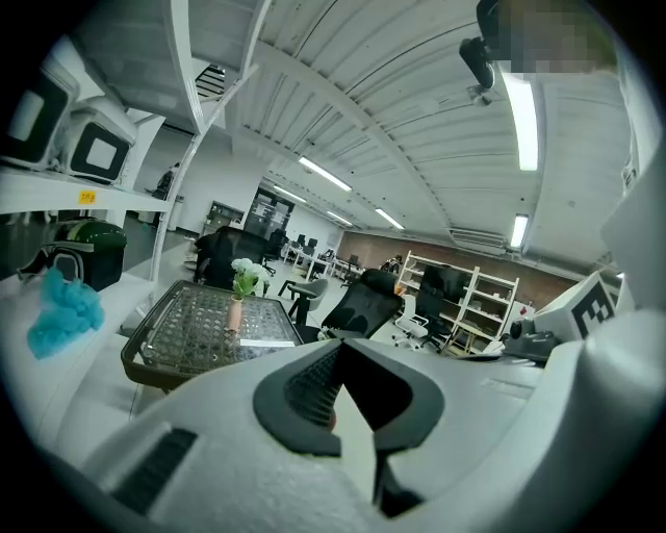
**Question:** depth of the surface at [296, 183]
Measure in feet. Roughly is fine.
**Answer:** I'd say 16 feet.

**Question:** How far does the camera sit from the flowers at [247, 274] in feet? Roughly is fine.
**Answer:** Close to 2 feet.

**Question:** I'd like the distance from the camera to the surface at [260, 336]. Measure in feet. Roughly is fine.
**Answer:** Maybe 2 feet.

